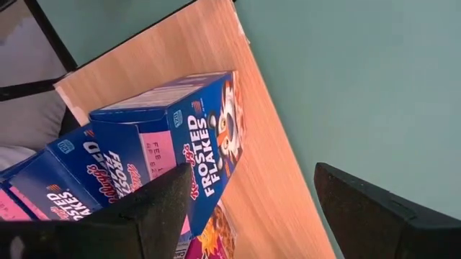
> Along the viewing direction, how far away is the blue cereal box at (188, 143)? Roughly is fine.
about 116 millimetres
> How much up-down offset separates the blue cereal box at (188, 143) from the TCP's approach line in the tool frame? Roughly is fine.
up 10 millimetres
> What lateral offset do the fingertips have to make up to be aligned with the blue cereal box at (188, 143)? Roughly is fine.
left 32 millimetres
